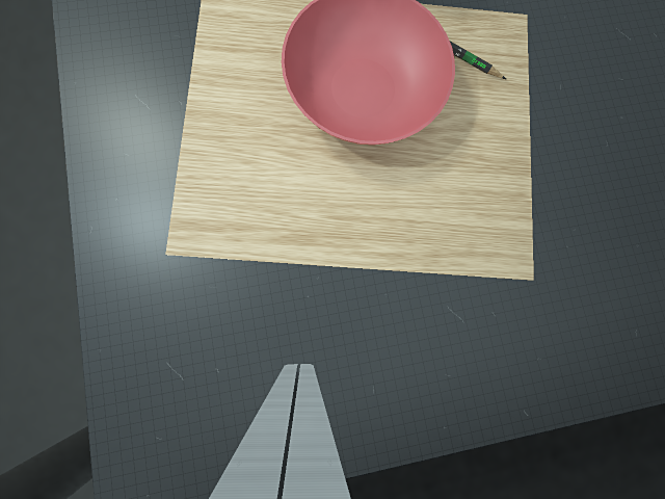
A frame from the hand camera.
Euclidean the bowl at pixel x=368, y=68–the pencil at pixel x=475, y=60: 4.9 inches
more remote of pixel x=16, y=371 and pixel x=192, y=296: pixel x=16, y=371
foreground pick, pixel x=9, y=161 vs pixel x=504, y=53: pixel x=504, y=53
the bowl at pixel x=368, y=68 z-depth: 15.0 inches
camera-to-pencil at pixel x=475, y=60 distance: 15.1 inches
